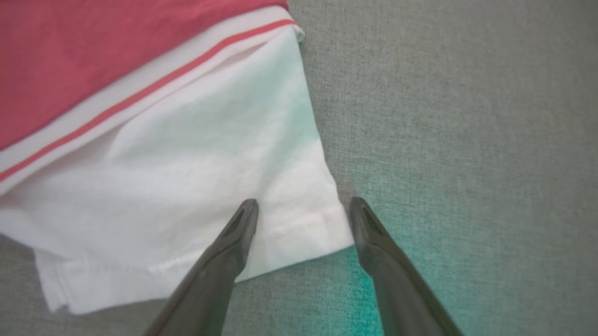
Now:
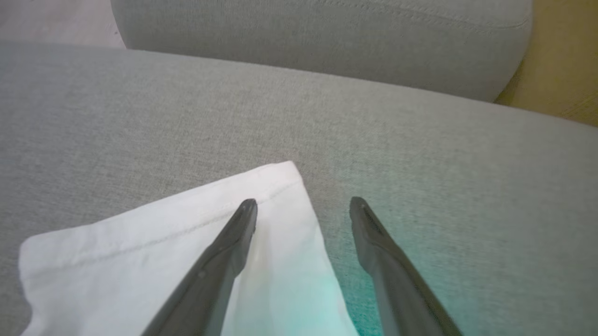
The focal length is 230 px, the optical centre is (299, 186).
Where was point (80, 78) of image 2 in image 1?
out of view
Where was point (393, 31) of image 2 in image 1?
out of view
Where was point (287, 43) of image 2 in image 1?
out of view
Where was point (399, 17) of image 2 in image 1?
out of view
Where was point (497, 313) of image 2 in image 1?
out of view
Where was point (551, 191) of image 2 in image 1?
out of view
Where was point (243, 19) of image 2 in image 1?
out of view
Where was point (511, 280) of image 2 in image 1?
out of view
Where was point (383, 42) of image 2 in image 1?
out of view
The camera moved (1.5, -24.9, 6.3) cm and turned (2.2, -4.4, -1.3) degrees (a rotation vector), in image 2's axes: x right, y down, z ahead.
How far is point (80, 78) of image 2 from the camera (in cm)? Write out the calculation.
Match in image 1: out of view, so can't triangulate
Depth by eye ~ 15.4 cm
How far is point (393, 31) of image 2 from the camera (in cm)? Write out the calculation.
Match in image 1: out of view, so can't triangulate
Depth by eye ~ 25.9 cm
